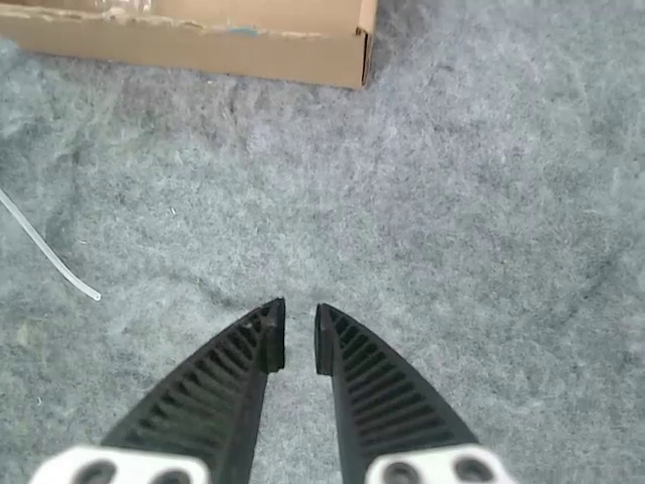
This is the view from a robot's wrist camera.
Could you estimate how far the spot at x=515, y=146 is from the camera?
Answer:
19.0 centimetres
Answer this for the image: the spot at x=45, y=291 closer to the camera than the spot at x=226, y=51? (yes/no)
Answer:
No
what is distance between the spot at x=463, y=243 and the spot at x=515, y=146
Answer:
4.6 centimetres
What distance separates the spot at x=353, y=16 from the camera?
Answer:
19.4 centimetres
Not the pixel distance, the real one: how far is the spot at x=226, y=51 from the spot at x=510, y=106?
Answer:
11.7 centimetres
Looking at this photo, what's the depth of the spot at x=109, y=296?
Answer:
20.4 centimetres
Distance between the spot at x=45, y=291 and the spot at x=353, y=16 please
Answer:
18.2 centimetres
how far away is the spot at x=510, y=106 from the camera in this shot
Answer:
19.0 centimetres
